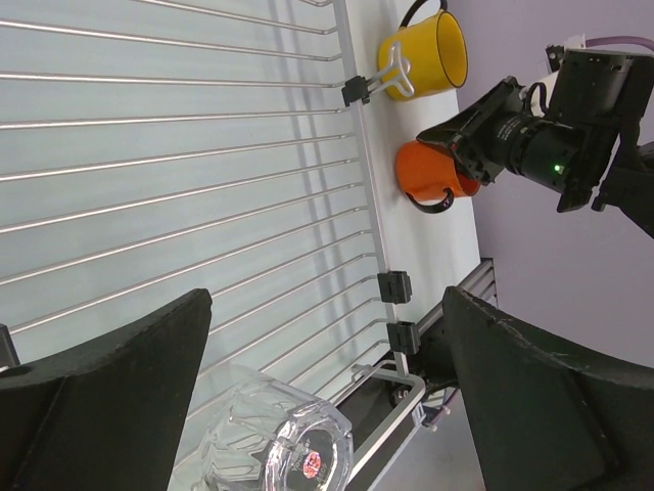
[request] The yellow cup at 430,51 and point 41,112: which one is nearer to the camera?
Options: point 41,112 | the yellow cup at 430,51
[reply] point 41,112
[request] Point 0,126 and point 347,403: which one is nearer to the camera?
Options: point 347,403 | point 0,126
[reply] point 0,126
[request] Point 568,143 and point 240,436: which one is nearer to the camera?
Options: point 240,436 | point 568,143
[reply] point 240,436
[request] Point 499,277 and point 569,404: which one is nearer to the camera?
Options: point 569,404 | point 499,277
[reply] point 569,404
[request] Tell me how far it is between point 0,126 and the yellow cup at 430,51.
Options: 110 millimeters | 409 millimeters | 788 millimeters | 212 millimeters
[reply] 409 millimeters
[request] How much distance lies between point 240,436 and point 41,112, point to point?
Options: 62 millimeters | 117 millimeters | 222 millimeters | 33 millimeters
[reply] 222 millimeters
